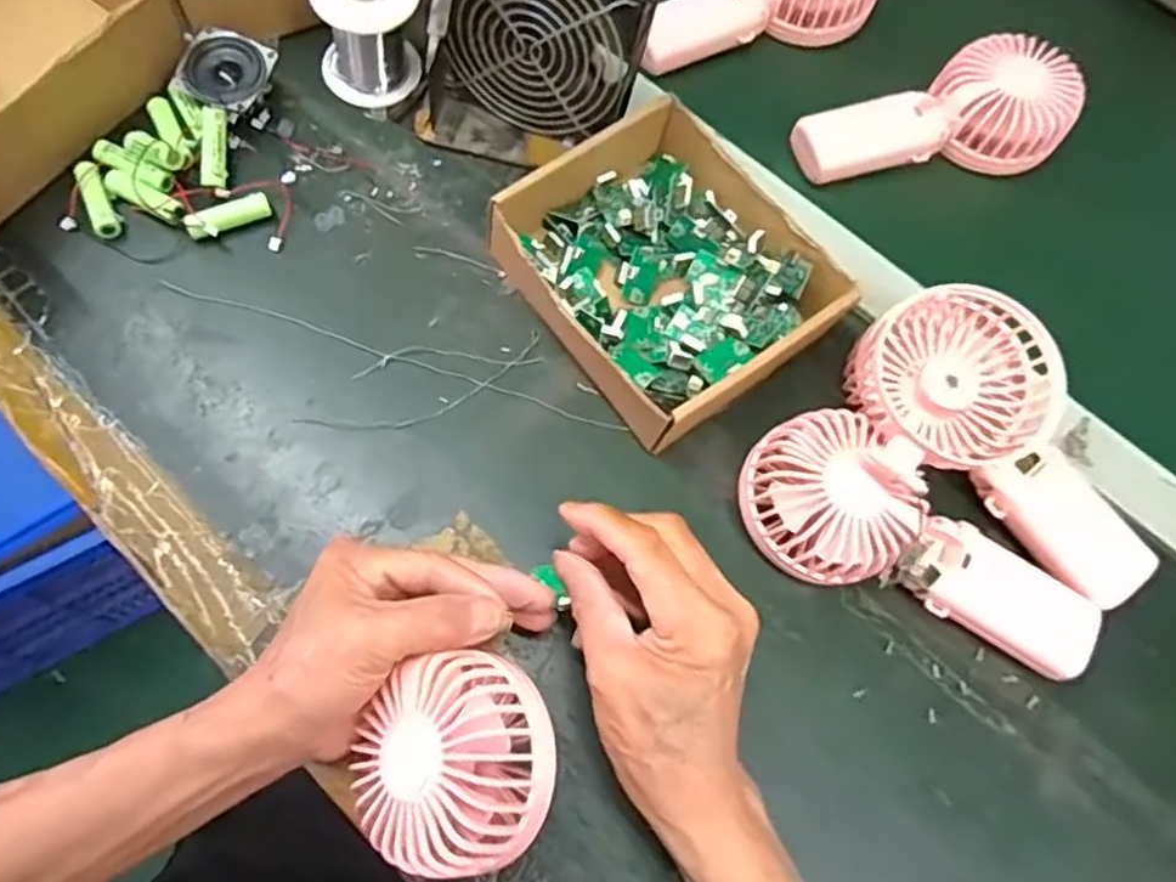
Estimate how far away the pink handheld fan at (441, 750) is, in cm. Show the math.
Endpoints: (452, 650), (452, 880)
True span ≈ 9.6 cm
Span in the image = 880 − 650 = 230 px
Focal length ≈ 760 px
Distance from the camera = focal length × true span ÷ span in the image = 760 × 9.6 ÷ 230 = 31.7 cm
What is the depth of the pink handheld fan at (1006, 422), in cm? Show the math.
Endpoints: (869, 327), (1157, 569)
True span ≈ 19.3 cm
Span in the image = √((1157 − 869)² + (569 − 327)²) = 376 px
Distance from the camera = focal length × true span ÷ span in the image = 760 × 19.3 ÷ 376 = 39.0 cm
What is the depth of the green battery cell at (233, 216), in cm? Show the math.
Endpoints: (186, 230), (269, 201)
True span ≈ 5.4 cm
Span in the image = √((269 − 186)² + (230 − 201)²) = 88 px
Distance from the camera = focal length × true span ÷ span in the image = 760 × 5.4 ÷ 88 = 46.6 cm
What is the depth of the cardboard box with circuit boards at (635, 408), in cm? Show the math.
Endpoints: (573, 149), (762, 381)
True span ≈ 17.4 cm
Span in the image = √((762 − 573)² + (381 − 149)²) = 299 px
Distance from the camera = focal length × true span ÷ span in the image = 760 × 17.4 ÷ 299 = 44.2 cm
